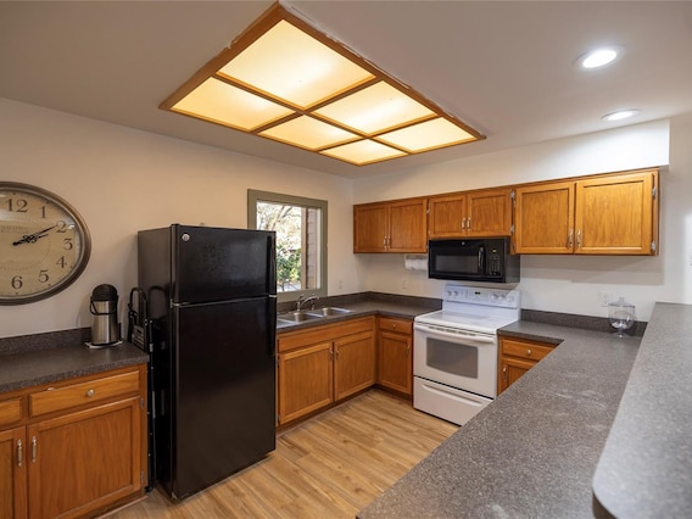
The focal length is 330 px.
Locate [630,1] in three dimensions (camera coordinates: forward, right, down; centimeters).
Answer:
(120, 102, -92)

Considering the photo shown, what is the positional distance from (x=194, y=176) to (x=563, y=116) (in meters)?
2.80

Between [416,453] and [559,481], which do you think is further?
[416,453]

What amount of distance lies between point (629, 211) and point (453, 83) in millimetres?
1705

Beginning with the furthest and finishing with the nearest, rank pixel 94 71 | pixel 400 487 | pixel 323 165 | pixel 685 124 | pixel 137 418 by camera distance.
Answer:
pixel 323 165 > pixel 685 124 > pixel 137 418 > pixel 94 71 > pixel 400 487

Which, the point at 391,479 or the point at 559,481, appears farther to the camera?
the point at 391,479

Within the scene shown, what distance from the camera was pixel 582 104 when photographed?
2.05 metres

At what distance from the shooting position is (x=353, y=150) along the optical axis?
9.87ft

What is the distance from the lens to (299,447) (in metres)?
2.64

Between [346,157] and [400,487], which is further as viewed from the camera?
[346,157]

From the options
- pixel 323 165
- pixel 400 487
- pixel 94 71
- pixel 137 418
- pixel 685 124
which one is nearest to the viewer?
pixel 400 487

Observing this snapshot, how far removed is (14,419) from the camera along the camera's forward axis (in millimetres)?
1608

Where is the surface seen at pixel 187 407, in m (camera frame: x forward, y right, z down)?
(2.04, -0.98, 0.91)

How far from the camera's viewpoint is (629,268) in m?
2.65

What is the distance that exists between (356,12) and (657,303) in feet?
9.47

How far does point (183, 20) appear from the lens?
131 centimetres

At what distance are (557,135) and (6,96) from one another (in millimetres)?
3752

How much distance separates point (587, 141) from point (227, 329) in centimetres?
304

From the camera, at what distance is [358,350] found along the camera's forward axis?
11.2 ft

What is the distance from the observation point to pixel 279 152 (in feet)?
9.98

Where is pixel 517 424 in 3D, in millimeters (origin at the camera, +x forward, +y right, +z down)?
(1223, 626, 606)

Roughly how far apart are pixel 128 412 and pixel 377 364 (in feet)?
7.70

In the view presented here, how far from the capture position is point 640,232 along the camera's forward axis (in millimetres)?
2381
